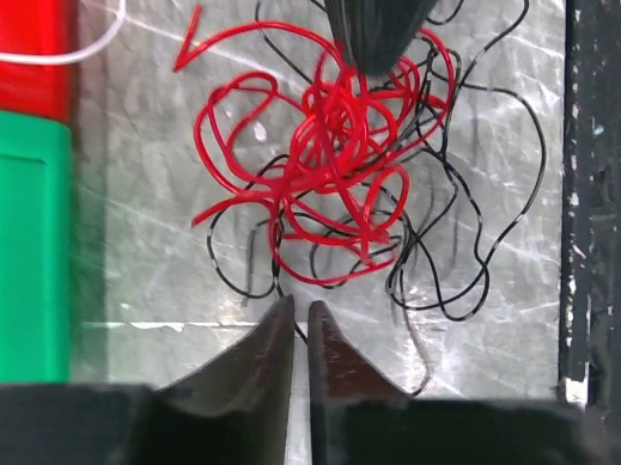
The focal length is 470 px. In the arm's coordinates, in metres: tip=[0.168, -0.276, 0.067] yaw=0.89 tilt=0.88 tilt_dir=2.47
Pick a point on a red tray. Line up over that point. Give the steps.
Red tray: pixel (19, 4)
Where the gripper would land: (308, 295)
Offset right in the image ≈ -0.101 m
Offset up in the image ≈ 0.104 m
Image right, in the arm's axes = (cos(yaw), sin(yaw)) = (cos(0.89), sin(0.89)) = (0.629, 0.777)
Image up, in the arm's axes = (-sin(yaw), cos(yaw)) = (-0.777, 0.629)
Move = offset right × image right + offset up × image up = -0.101 × (0.629, 0.777) + 0.104 × (-0.777, 0.629) = (-0.144, -0.013) m
Goal = tip + move = (0.168, -0.276) + (-0.144, -0.013) = (0.024, -0.289) m
Distance to move = √((-0.144)² + (-0.013)²) = 0.145 m
Already lined up (within 0.02 m)? 0.145 ≥ 0.02, so no
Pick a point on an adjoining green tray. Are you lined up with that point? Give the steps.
Adjoining green tray: pixel (4, 161)
Where the gripper would land: (308, 295)
Offset right in the image ≈ -0.105 m
Offset up in the image ≈ 0.049 m
Image right, in the arm's axes = (cos(yaw), sin(yaw)) = (cos(0.89), sin(0.89)) = (0.629, 0.777)
Image up, in the arm's axes = (-sin(yaw), cos(yaw)) = (-0.777, 0.629)
Move = offset right × image right + offset up × image up = -0.105 × (0.629, 0.777) + 0.049 × (-0.777, 0.629) = (-0.104, -0.051) m
Goal = tip + move = (0.168, -0.276) + (-0.104, -0.051) = (0.064, -0.327) m
Distance to move = √((-0.104)² + (-0.051)²) = 0.116 m
Lined up (within 0.02 m)? 0.116 ≥ 0.02, so no
